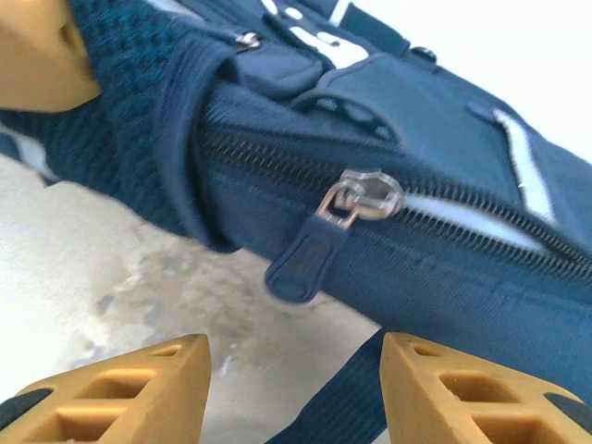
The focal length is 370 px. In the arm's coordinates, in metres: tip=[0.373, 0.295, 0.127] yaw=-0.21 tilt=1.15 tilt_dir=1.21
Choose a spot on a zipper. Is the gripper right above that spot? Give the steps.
Zipper: pixel (294, 277)
Spot straight below the gripper: (226, 421)
Error right in the image ≈ -0.006 m (measured parallel to the ground, though from here the point appears right of the landing spot)
Error up in the image ≈ 0.013 m
Image right, in the arm's axes = (cos(yaw), sin(yaw)) = (cos(-0.21), sin(-0.21)) = (0.978, -0.208)
Image up, in the arm's axes = (-sin(yaw), cos(yaw)) = (0.208, 0.978)
Move = error right × image right + error up × image up = -0.006 × (0.978, -0.208) + 0.013 × (0.208, 0.978) = (-0.003, 0.014) m
New position = tip + move = (0.373, 0.295) + (-0.003, 0.014) = (0.370, 0.309) m
Distance to move = √((-0.003)² + 0.014²) = 0.014 m
Lined up (within 0.02 m)? 0.014 < 0.02, so yes
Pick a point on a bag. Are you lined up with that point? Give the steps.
Bag: pixel (307, 142)
Spot straight below the gripper: (226, 421)
Error right in the image ≈ -0.012 m (measured parallel to the ground, though from here the point appears right of the landing spot)
Error up in the image ≈ 0.029 m
Image right, in the arm's axes = (cos(yaw), sin(yaw)) = (cos(-0.21), sin(-0.21)) = (0.978, -0.208)
Image up, in the arm's axes = (-sin(yaw), cos(yaw)) = (0.208, 0.978)
Move = error right × image right + error up × image up = -0.012 × (0.978, -0.208) + 0.029 × (0.208, 0.978) = (-0.006, 0.031) m
New position = tip + move = (0.373, 0.295) + (-0.006, 0.031) = (0.367, 0.326) m
Distance to move = √((-0.006)² + 0.031²) = 0.032 m
Lined up (within 0.02 m)? 0.032 ≥ 0.02, so no
